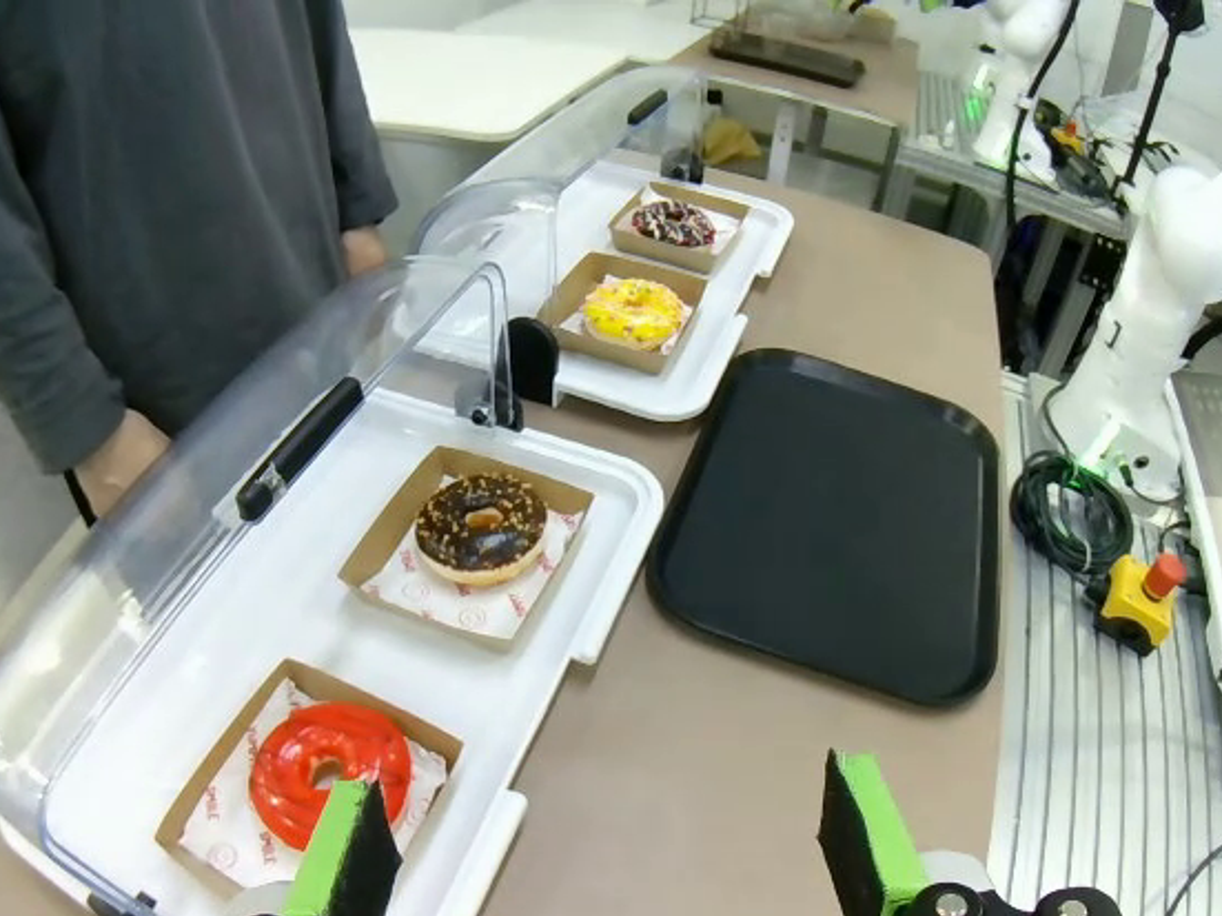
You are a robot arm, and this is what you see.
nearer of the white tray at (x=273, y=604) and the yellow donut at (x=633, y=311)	The white tray
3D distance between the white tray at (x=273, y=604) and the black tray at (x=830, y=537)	42 cm
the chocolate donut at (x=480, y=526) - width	9 cm
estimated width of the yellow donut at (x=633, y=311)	9 cm
